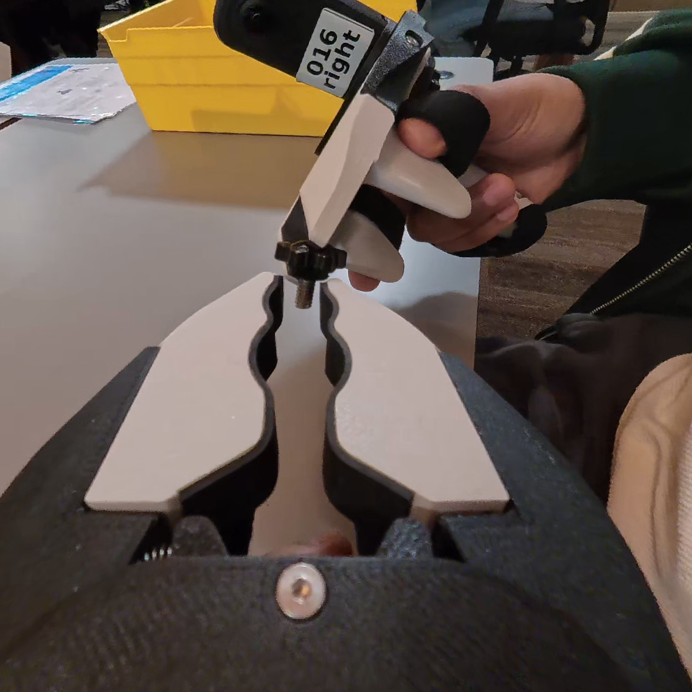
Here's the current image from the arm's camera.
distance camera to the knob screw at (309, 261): 12.9 cm
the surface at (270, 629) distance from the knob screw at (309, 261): 9.9 cm
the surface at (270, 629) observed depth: 5.0 cm
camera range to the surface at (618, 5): 321.2 cm
